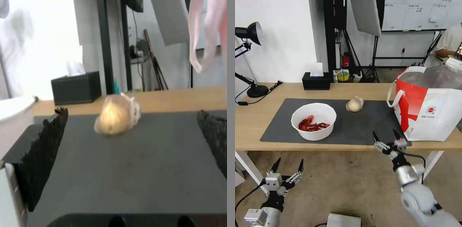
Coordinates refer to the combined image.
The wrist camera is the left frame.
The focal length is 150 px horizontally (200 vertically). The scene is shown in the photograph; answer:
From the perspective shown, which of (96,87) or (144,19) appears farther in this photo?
(144,19)

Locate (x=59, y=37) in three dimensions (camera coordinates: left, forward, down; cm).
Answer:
(28.1, 81.7, -29.9)

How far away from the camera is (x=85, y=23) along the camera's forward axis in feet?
2.811

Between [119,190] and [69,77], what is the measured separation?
0.546 meters

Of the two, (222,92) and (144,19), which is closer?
(222,92)

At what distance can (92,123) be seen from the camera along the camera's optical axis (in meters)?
0.481

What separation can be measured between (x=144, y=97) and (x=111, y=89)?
1.071ft

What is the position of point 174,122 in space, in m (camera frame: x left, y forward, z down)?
(-0.158, 0.395, 0.019)

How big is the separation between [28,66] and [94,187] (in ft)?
2.834

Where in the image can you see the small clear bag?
(118, 115)

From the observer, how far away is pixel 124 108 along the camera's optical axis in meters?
0.399

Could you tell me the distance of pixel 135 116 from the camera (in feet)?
1.383

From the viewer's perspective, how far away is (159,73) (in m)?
2.640

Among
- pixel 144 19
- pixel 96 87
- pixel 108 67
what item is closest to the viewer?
pixel 96 87

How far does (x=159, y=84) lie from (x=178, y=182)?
2.492 m

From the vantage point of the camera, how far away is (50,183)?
0.282 metres

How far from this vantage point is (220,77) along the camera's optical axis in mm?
2448

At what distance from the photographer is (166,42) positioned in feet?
6.140
